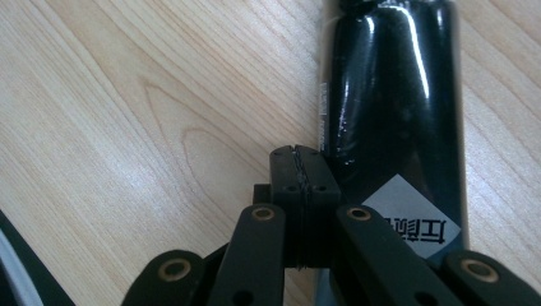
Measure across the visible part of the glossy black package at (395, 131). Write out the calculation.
Real size ≈ 4.0 cm
Edge pixels: (320, 134), (460, 129)
Apparent size = √((460 - 320)² + (134 - 129)²) = 140 px
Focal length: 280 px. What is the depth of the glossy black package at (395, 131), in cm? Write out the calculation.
Depth = focal length · real size / apparent size = 280 · 4.0 / 140 = 8.0 cm
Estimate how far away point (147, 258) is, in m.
0.128
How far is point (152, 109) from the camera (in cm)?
12.5
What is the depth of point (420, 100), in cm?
8.6
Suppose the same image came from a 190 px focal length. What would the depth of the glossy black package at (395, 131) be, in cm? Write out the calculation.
Depth = focal length · real size / apparent size = 190 · 4.0 / 140 = 5.4 cm
